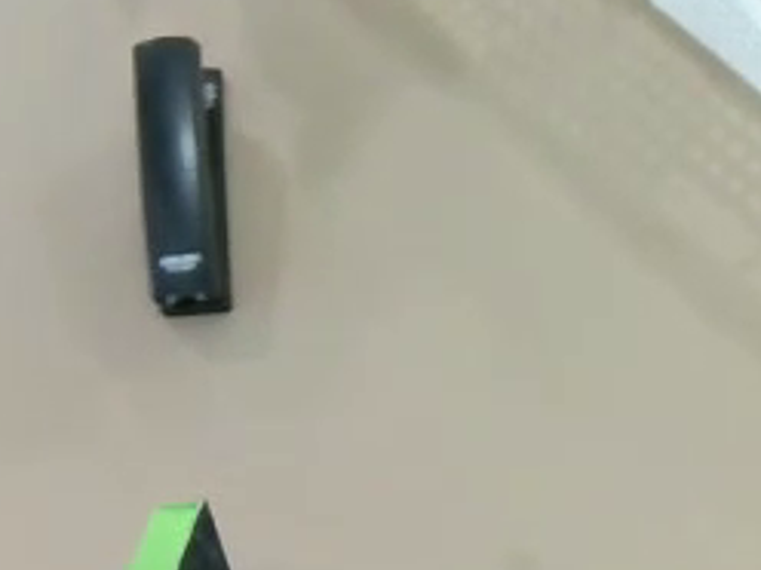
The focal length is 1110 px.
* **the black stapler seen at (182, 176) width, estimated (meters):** 0.037
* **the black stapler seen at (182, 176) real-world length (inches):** 4.7
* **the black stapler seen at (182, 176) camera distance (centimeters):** 46.0
